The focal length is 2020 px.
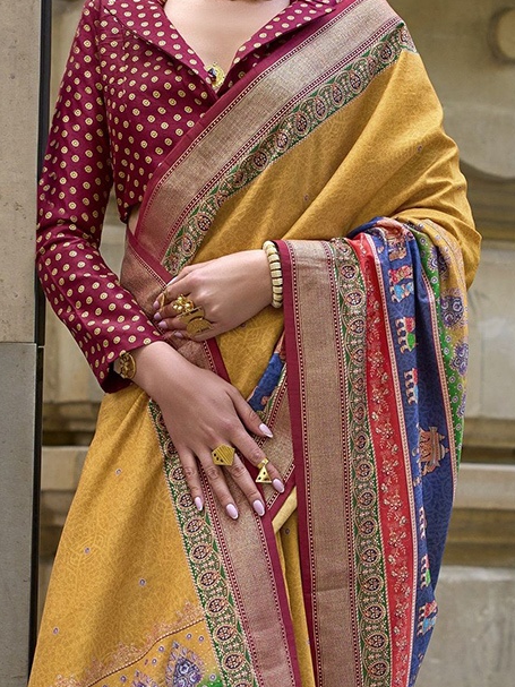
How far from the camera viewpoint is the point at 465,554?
6.04 metres

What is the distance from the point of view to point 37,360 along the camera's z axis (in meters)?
3.28

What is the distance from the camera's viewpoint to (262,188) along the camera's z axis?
295 centimetres

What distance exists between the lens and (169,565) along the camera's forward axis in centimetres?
285

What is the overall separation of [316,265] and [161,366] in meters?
0.26

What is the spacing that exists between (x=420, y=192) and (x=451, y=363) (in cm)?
26

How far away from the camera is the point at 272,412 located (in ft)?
9.60

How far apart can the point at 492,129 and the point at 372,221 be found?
126 inches

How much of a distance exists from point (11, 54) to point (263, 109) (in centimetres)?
54

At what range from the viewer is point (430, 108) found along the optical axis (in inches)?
121

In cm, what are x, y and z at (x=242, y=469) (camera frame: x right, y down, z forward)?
(-2, 18, 286)

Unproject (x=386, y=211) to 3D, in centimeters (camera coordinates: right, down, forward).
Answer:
(19, -20, 304)

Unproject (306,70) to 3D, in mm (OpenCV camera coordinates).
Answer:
(71, -393, 2962)

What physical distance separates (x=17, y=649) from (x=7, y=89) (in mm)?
888

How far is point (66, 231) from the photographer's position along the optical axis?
306 centimetres

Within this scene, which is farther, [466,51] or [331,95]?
[466,51]

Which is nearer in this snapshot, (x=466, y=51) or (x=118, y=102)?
(x=118, y=102)

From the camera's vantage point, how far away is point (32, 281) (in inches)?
128

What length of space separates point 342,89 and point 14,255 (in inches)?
24.2

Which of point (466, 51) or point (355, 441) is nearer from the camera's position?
point (355, 441)

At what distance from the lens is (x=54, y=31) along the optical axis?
6016 millimetres
